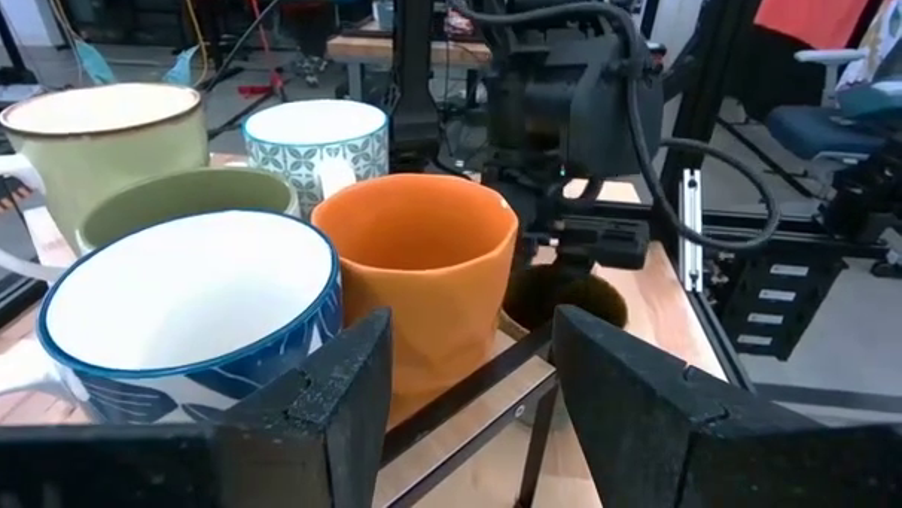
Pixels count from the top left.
Input: For a straight-on approach to the blue-flowered mug at pixel (304, 134), what lateral and vertical repositioning does the gripper need first? I need it in m.
Output: The offset is 0.079 m left and 0.021 m up.
Input: Test item: indicate whether the orange mug at pixel (420, 230) is located left or right of the gripper.
Output: I'm going with left.
